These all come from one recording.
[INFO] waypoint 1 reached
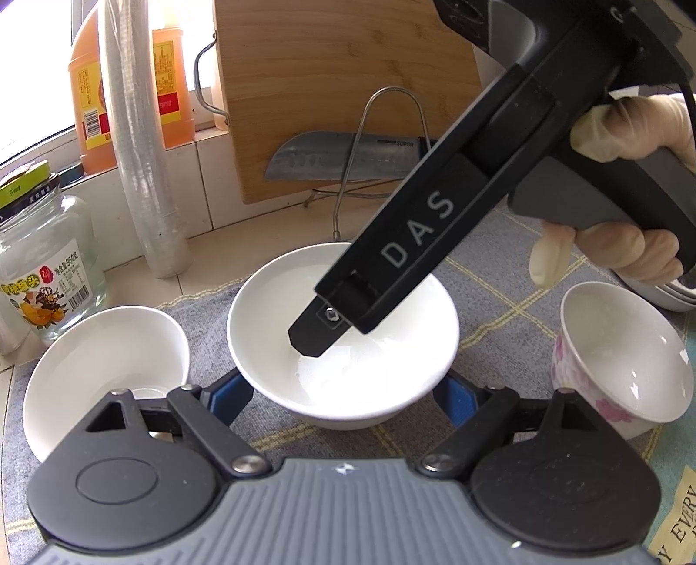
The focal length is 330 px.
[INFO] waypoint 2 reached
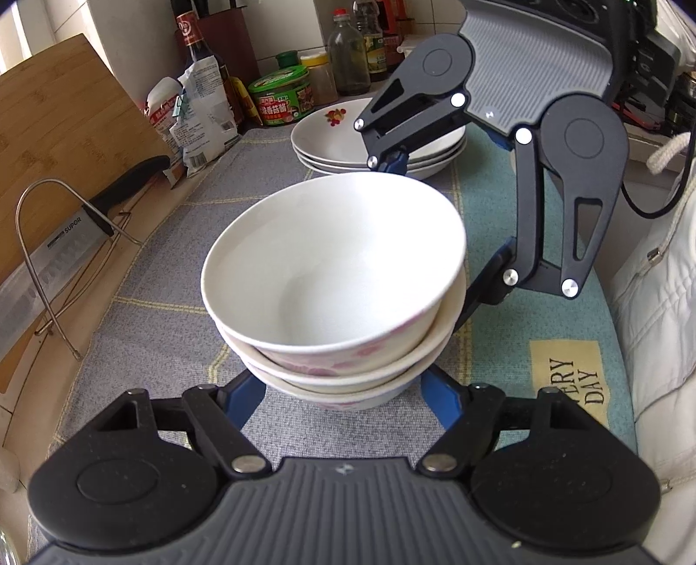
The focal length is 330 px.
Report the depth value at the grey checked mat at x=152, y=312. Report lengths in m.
~0.252 metres
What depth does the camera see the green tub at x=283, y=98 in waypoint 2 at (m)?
~0.437 metres
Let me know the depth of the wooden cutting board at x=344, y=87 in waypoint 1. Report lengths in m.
~0.281 metres
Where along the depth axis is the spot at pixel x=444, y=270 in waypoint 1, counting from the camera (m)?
~0.280 metres
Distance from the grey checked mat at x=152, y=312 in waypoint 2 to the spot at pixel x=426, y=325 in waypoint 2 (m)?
~0.247 metres
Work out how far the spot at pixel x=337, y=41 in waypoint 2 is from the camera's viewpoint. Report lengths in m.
~0.446 metres
